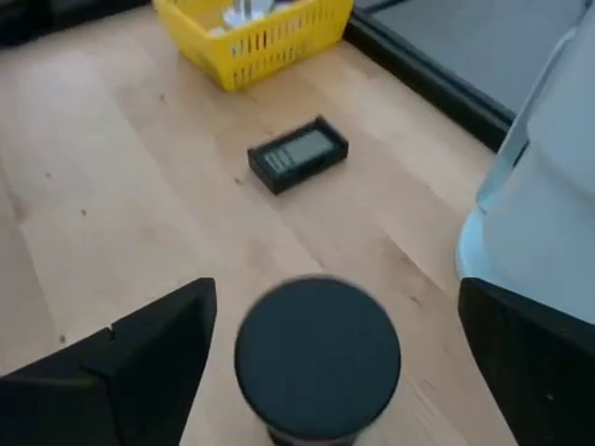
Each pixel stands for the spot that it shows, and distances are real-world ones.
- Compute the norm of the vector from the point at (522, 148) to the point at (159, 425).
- 8.1 inches
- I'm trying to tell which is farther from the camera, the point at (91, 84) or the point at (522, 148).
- the point at (91, 84)
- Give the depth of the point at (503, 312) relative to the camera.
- 3.4 inches
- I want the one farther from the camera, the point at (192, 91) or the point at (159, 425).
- the point at (192, 91)
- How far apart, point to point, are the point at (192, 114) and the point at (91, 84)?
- 4.0 inches
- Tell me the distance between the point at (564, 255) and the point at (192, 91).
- 11.5 inches
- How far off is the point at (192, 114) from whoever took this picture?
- 12.6 inches
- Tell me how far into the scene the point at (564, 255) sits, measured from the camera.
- 5.7 inches
